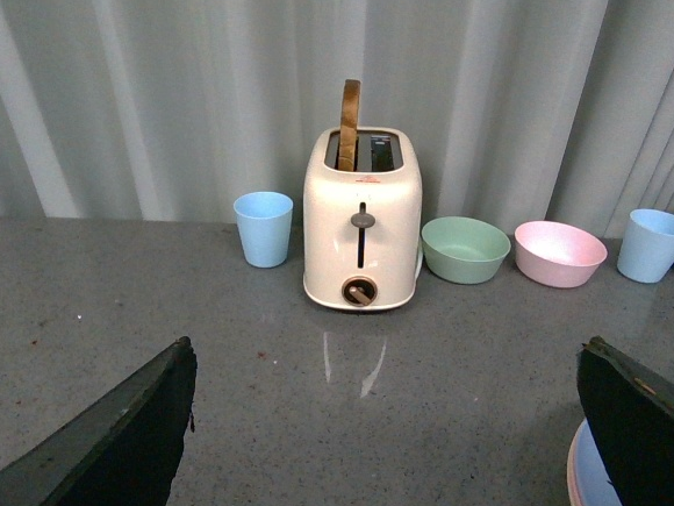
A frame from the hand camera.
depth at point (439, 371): 48 cm
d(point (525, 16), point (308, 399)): 53 cm
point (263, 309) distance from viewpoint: 56 cm
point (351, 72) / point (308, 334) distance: 34 cm
